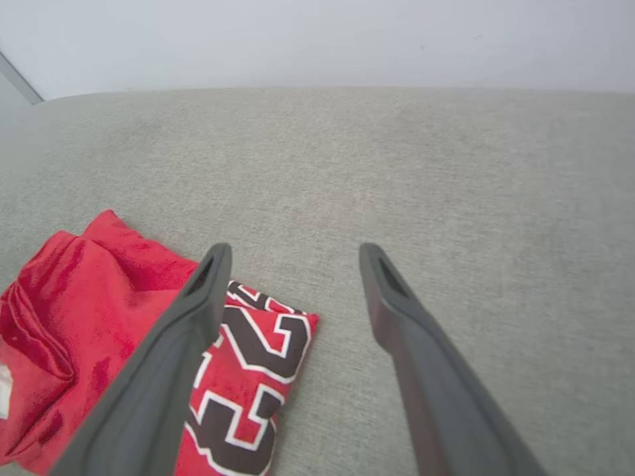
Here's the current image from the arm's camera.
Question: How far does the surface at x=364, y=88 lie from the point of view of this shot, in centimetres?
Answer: Estimated at 38.4 cm.

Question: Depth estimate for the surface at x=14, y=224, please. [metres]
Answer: About 0.306 m.

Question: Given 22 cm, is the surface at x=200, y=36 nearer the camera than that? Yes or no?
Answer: no

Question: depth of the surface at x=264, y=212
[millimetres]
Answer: 265 mm from the camera.

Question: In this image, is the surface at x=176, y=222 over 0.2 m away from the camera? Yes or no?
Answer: yes

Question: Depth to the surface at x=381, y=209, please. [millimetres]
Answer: 250 mm or so.

